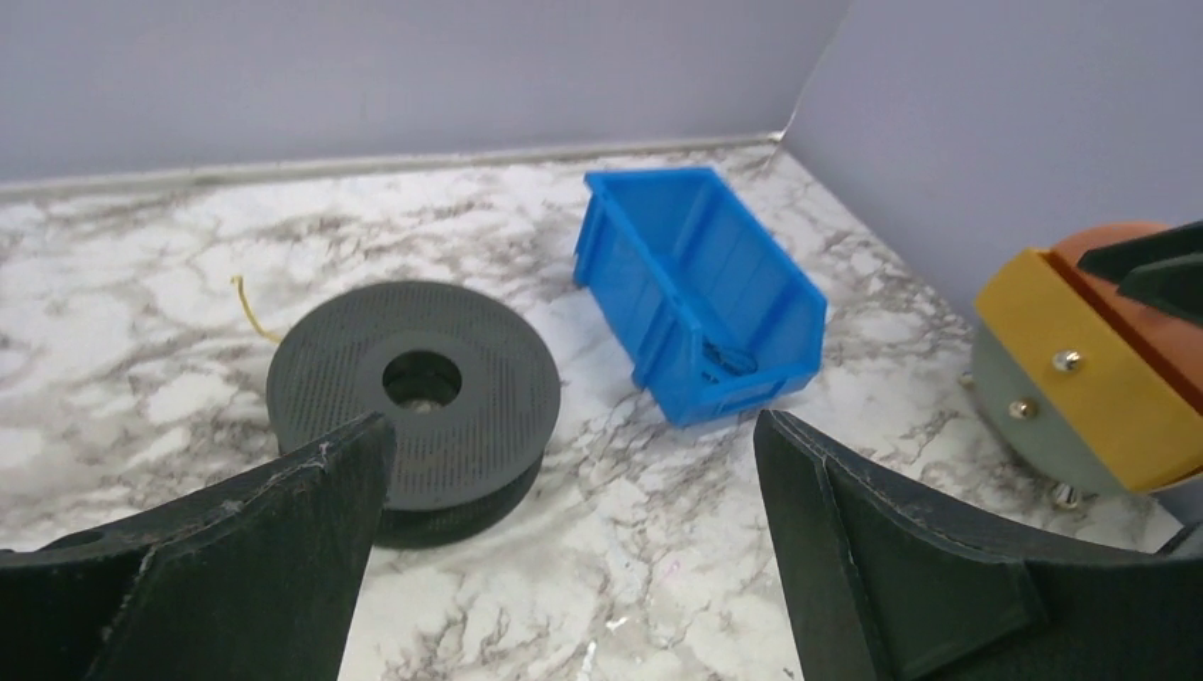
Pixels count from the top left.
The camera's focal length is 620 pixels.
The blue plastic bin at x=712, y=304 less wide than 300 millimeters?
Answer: yes
